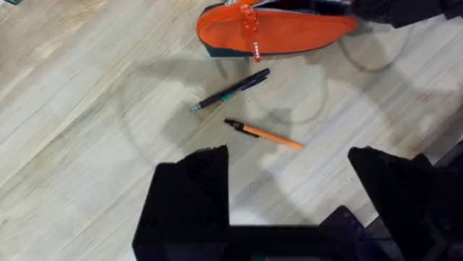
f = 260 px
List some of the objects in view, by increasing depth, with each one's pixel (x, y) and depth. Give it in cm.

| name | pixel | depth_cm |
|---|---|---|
| orange pencil case | [256, 28] | 34.5 |
| black pen | [259, 77] | 42.8 |
| orange pen | [238, 126] | 43.7 |

